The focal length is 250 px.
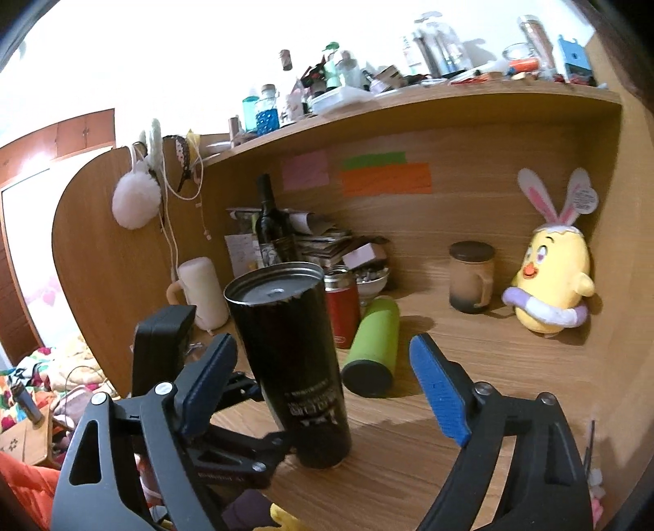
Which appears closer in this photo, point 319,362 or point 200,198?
point 319,362

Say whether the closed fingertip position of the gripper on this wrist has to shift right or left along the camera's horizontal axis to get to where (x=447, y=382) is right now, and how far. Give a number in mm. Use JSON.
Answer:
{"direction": "right", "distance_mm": 44}

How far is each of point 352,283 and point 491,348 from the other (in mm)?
251

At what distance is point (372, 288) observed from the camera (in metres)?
0.512

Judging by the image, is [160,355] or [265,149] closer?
[160,355]

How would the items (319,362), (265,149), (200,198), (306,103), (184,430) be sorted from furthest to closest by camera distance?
(200,198) → (265,149) → (306,103) → (319,362) → (184,430)

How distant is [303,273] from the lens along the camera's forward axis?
16.6cm

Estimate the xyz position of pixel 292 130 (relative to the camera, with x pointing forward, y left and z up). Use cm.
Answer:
(33.7, 4.6, 21.3)

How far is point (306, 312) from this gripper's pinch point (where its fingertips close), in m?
0.018

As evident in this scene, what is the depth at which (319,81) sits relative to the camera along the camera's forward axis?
425 millimetres

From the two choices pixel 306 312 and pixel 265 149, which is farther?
pixel 265 149

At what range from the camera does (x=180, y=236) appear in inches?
19.95

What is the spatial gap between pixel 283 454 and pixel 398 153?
525mm

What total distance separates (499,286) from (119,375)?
2.782ft

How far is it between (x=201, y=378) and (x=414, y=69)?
1.742 feet

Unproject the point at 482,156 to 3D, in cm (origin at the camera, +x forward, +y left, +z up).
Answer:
(36.7, -29.9, 21.5)

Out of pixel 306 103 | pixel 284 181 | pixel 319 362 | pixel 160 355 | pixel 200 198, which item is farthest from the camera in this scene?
pixel 284 181

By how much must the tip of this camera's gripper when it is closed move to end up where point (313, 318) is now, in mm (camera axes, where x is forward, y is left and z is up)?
(11, 6, 10)

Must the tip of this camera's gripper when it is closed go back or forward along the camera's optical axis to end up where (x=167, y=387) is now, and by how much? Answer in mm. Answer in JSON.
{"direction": "back", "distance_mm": 59}

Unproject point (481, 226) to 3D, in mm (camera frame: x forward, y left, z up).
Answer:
(422, -314, 88)

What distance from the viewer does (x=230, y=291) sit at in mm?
153

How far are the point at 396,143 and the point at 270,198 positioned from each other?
28.3 centimetres

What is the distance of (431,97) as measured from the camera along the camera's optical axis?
0.214 m

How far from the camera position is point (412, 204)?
1.615ft

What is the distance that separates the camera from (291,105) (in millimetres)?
352

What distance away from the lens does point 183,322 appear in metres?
0.142

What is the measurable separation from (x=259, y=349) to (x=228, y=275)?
538 mm
